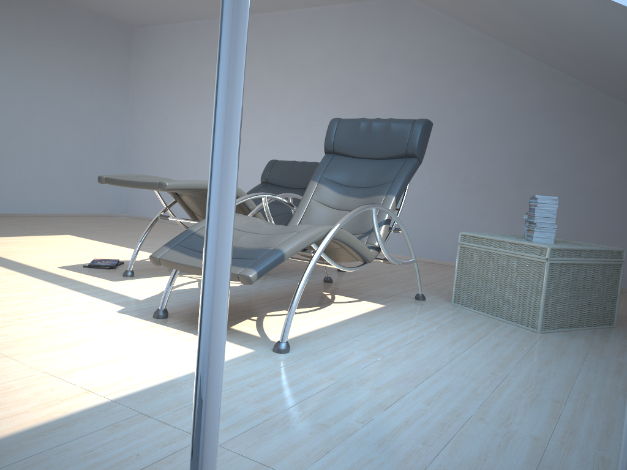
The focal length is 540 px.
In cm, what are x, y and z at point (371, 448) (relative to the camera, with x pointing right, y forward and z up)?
(17, 157, -62)

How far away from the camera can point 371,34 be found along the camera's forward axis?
6325 millimetres

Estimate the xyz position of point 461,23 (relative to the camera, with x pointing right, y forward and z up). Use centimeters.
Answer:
(158, 577, 225)

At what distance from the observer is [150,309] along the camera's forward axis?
2929mm

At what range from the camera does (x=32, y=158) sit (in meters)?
7.32

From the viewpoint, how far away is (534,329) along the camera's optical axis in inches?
125

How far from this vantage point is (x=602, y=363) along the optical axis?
2635 mm

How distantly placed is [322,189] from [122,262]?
176 centimetres

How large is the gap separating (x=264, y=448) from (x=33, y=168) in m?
7.05

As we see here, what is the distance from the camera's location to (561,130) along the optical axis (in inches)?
209

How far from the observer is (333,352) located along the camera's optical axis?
2.44m

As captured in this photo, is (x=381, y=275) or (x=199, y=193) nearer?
(x=199, y=193)

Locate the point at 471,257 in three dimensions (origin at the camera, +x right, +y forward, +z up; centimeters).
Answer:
(106, 364, -15)

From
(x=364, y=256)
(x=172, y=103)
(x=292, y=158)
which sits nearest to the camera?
(x=364, y=256)

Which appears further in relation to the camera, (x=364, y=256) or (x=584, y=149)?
(x=584, y=149)

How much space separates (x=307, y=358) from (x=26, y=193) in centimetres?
638

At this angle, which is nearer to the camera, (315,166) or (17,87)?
(315,166)

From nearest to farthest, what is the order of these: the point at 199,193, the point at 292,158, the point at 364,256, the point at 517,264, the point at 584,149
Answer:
the point at 364,256 → the point at 517,264 → the point at 199,193 → the point at 584,149 → the point at 292,158

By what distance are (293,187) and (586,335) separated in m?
2.56

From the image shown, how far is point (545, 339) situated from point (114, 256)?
340 centimetres

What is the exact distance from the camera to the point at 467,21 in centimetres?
545

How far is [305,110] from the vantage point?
269 inches

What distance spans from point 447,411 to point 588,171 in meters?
4.13
